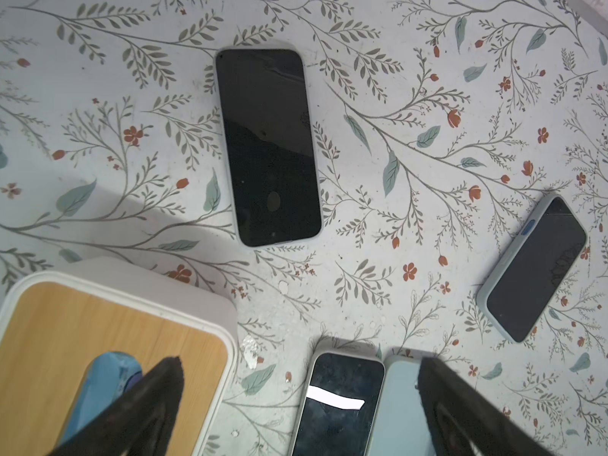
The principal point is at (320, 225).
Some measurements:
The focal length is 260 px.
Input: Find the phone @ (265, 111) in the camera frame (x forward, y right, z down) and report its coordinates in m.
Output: 0.199, -0.031, -0.083
